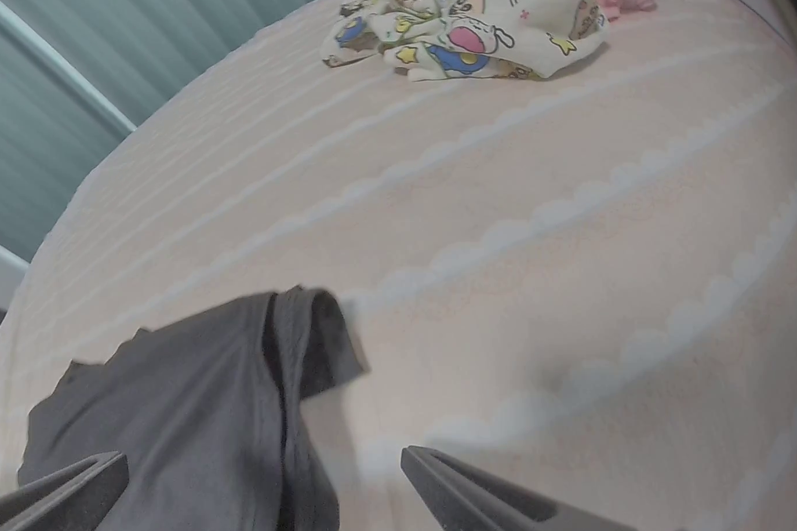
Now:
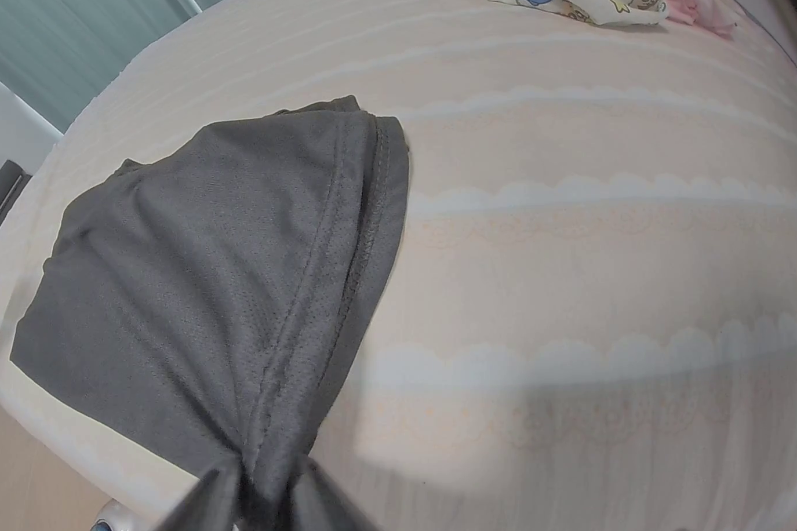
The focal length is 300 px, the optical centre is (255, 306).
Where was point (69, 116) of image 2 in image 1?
[29, 248]
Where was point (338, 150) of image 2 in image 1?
[298, 381]
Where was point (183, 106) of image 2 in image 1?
[126, 270]
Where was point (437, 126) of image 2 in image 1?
[405, 317]
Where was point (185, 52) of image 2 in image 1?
[123, 187]
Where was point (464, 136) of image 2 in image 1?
[439, 330]
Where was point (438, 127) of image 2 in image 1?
[406, 319]
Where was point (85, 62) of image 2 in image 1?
[36, 192]
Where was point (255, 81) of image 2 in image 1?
[192, 242]
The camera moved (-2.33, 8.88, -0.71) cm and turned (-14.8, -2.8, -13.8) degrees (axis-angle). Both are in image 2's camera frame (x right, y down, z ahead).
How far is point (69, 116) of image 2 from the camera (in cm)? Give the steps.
Same point in image 1: (29, 248)
Lens distortion: too large to triangulate
Estimated depth ≈ 183.6 cm
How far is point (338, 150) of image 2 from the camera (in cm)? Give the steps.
Same point in image 1: (298, 381)
Lens distortion: too large to triangulate
Estimated depth ≈ 15.0 cm
